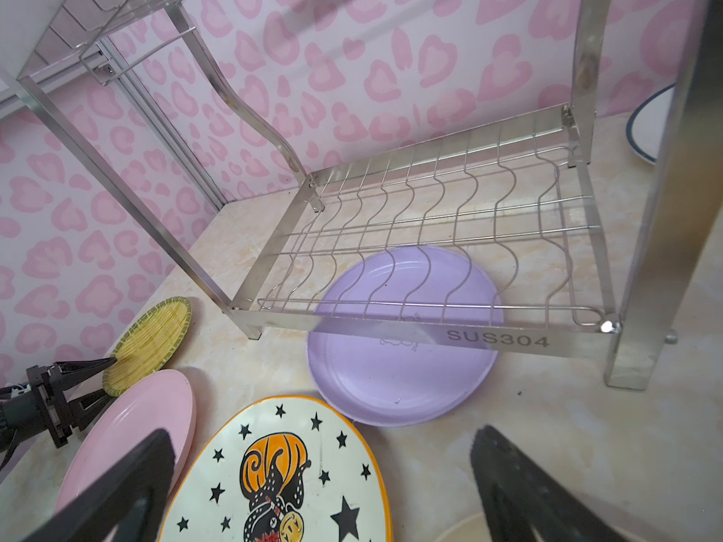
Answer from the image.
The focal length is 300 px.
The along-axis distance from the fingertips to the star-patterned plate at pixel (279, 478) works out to 106 mm.
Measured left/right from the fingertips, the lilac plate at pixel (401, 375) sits 81 mm right.
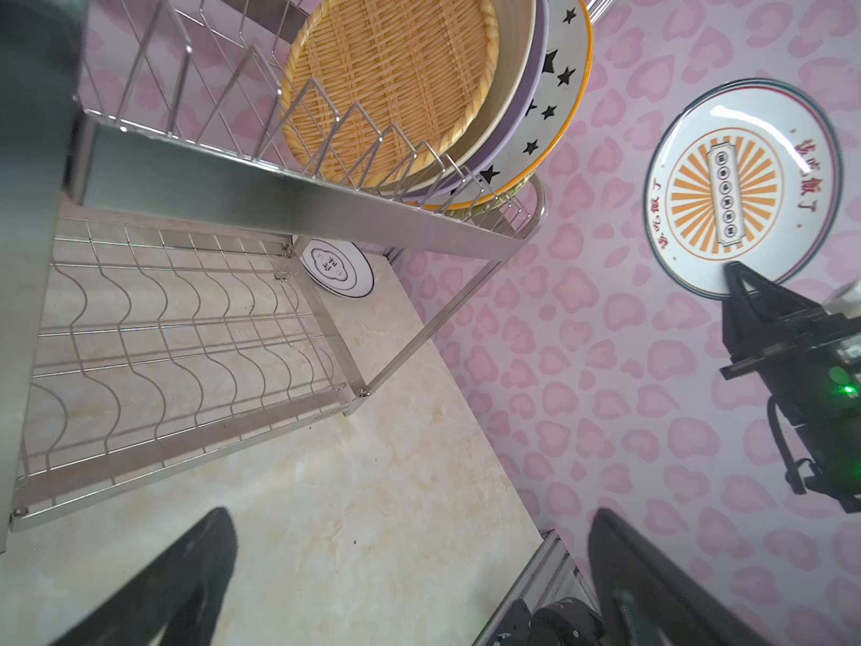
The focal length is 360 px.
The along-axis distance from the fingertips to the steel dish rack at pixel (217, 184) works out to 80 mm.
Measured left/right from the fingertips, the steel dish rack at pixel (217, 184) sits 68 mm left.
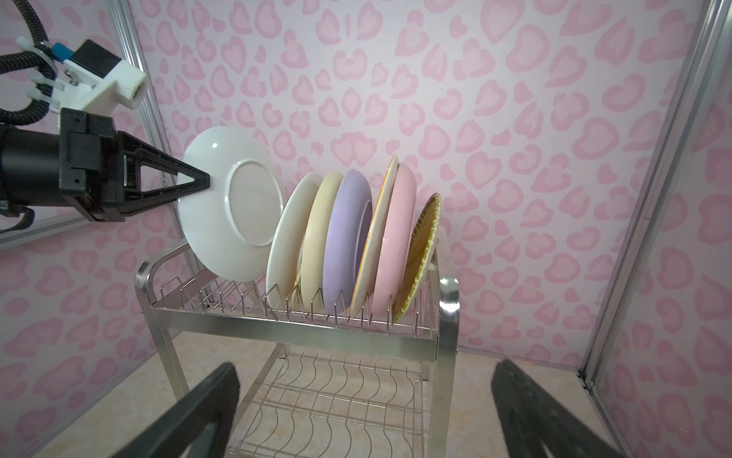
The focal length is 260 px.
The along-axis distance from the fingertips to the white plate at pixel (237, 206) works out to 235 mm.
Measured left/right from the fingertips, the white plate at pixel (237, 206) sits 152 mm left.
